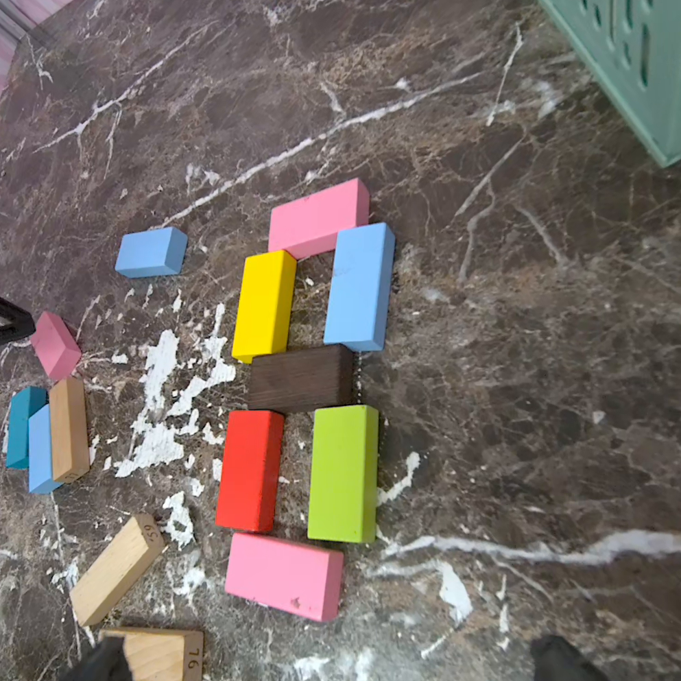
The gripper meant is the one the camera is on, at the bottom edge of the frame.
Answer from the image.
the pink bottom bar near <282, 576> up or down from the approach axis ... down
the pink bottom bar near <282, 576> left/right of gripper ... left
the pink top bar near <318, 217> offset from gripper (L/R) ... 0.8 cm to the left
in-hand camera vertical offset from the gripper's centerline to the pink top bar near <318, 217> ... 5.8 cm up
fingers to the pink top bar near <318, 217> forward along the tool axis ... 21.7 cm
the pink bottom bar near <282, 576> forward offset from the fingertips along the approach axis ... 10.3 cm
